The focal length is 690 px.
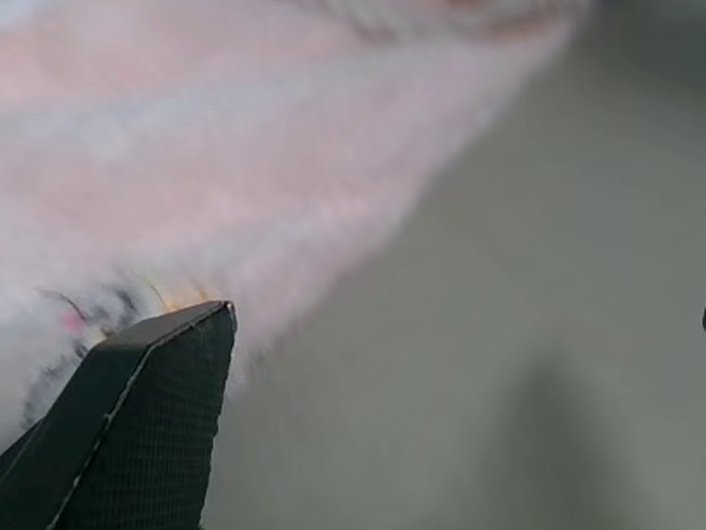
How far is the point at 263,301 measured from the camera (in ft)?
0.449

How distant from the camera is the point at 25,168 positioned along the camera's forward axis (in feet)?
0.476

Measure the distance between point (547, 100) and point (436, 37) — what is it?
3.7 centimetres

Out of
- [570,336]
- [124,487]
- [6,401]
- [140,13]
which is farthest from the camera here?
[140,13]

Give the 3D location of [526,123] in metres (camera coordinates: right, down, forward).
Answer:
(0.048, -0.039, 0.188)

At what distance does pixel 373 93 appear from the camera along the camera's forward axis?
0.177 m

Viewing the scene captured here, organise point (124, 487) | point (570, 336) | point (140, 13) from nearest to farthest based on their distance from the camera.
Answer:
point (124, 487) < point (570, 336) < point (140, 13)

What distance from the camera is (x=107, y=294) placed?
0.126 m

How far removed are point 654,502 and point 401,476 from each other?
4.4 cm

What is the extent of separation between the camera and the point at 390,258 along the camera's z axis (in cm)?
15.2

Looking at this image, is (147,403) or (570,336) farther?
(570,336)

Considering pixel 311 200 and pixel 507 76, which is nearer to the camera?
pixel 311 200

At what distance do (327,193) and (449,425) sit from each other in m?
0.058

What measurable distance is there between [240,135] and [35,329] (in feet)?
0.208

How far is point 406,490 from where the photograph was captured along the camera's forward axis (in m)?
0.117

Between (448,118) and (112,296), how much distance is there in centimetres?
9.7

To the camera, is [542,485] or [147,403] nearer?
[147,403]

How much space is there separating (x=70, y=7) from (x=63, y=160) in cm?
6.0

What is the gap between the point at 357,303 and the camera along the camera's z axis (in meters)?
0.143

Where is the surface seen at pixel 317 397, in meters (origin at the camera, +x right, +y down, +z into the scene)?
(-0.006, 0.024, 0.127)

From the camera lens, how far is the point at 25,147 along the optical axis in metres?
0.150

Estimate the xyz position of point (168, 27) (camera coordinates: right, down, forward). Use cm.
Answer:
(-4.9, -6.4, 18.9)

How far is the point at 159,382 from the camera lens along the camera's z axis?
78 millimetres
